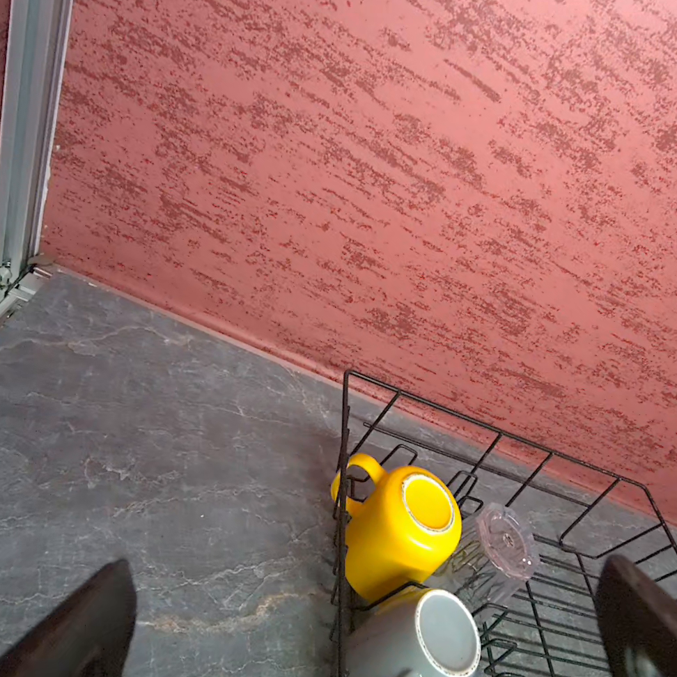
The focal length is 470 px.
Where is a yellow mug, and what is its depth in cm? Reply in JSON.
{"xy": [404, 526], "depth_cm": 37.8}
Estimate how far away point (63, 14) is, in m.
0.414
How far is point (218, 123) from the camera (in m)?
0.471
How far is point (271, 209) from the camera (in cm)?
52.3
